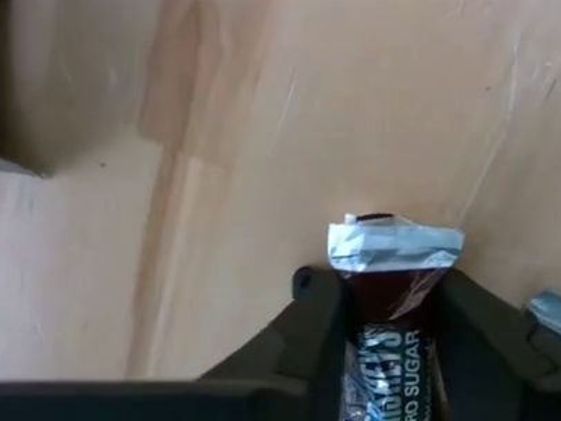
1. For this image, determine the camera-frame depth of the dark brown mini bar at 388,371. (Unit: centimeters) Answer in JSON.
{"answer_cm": 8.5}
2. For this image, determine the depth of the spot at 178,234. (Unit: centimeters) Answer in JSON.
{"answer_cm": 10.2}
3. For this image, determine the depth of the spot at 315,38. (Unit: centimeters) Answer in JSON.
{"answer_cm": 8.3}
